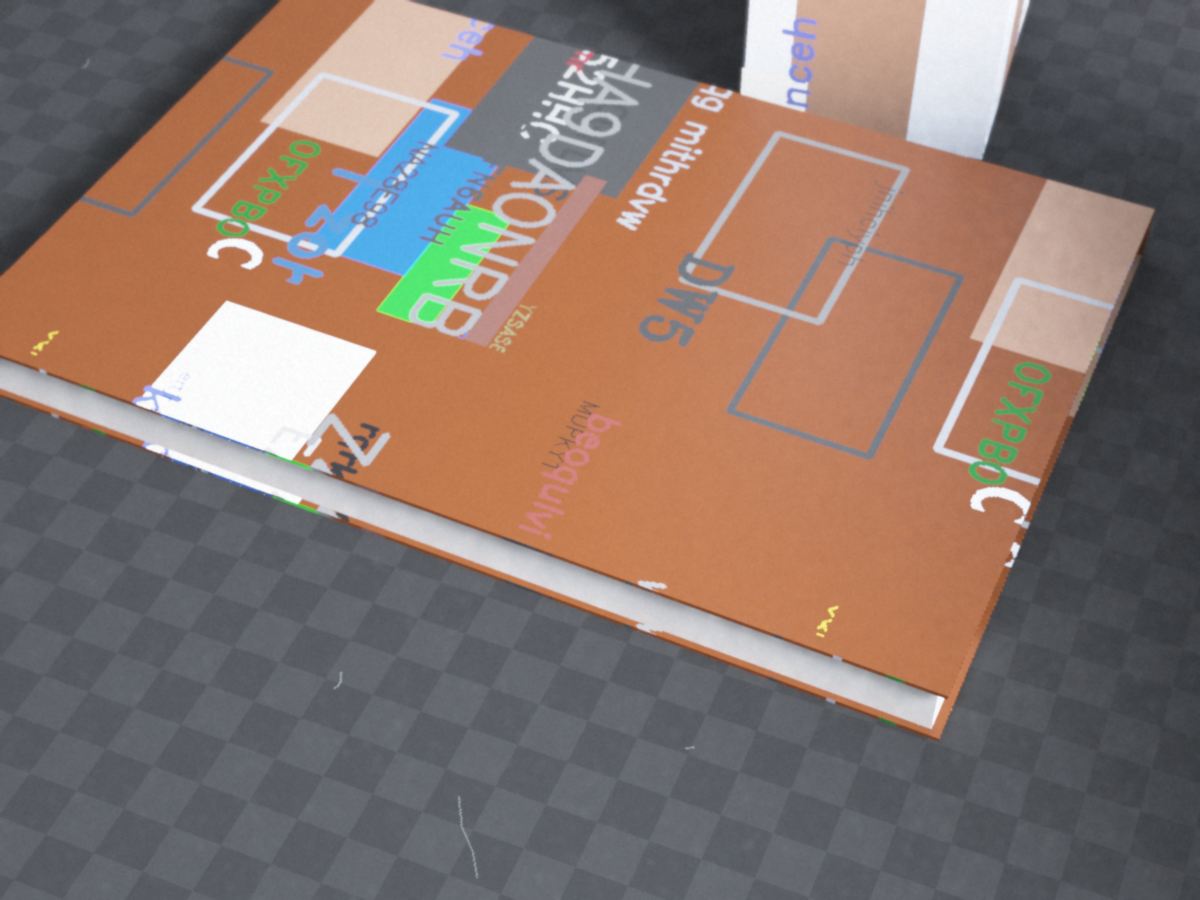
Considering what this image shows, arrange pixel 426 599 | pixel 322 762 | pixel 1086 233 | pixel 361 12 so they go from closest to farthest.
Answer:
pixel 322 762, pixel 426 599, pixel 1086 233, pixel 361 12

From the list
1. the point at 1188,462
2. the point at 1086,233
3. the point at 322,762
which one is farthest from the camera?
the point at 1086,233

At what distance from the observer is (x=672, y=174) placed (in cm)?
46.5

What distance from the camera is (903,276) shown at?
0.440 metres

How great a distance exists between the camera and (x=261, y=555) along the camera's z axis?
40.2 centimetres

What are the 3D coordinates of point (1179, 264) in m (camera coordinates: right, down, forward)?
(0.136, -0.043, 0.466)

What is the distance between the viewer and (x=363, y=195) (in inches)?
18.05

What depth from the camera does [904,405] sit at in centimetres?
41.3

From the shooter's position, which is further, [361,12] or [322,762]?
[361,12]

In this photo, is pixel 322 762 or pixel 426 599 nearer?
pixel 322 762

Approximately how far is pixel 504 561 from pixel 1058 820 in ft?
0.383

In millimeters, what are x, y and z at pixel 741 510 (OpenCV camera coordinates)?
(28, 12, 392)

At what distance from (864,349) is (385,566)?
4.40 inches

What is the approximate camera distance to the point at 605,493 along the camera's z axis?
1.296ft

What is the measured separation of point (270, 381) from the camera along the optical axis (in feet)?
1.365

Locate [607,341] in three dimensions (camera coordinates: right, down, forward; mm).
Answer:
(2, -23, 425)

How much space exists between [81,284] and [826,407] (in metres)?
0.165

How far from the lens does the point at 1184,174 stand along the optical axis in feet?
1.603

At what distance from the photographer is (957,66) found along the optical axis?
474 mm

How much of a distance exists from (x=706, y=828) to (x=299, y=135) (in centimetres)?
20.5

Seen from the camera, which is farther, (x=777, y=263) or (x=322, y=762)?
(x=777, y=263)

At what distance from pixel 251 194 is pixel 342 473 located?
0.302 ft

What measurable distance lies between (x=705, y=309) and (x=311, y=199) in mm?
96
